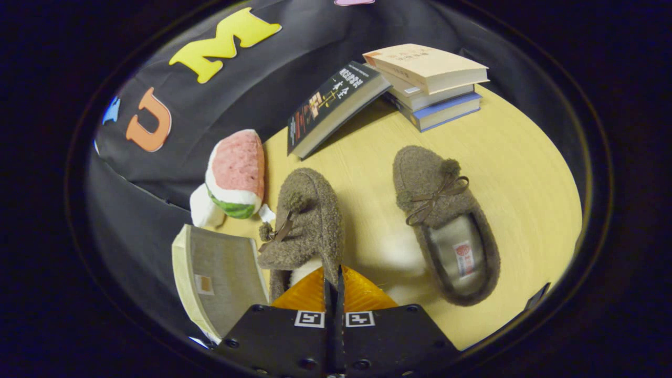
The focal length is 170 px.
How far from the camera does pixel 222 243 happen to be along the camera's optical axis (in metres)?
0.26

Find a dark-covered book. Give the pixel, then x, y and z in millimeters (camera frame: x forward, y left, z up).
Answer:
(328, 108), at (284, 22, 182)

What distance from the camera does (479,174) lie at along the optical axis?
184mm

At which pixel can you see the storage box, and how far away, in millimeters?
[220,272], 209 millimeters

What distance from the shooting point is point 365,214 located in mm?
245

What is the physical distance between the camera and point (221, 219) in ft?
1.40

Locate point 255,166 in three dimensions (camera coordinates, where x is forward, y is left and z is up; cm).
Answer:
(35.7, 20.0, 6.8)

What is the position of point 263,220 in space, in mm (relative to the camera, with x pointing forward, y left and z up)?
(344, 171, -73)

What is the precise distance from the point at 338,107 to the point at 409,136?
0.454 ft

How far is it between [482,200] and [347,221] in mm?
206

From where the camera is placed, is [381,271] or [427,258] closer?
[427,258]

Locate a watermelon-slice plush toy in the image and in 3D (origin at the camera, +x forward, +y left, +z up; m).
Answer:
(236, 176), at (0.309, 0.221, 0.039)

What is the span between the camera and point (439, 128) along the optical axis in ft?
0.80

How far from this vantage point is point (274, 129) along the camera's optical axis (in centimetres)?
57.5

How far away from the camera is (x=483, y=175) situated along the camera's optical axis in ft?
0.59

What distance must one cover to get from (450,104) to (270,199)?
1.395 feet

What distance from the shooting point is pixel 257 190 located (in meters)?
0.33

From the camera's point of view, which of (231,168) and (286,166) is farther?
(286,166)

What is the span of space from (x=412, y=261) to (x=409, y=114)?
0.887 feet

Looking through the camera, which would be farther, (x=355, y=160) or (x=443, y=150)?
(x=355, y=160)
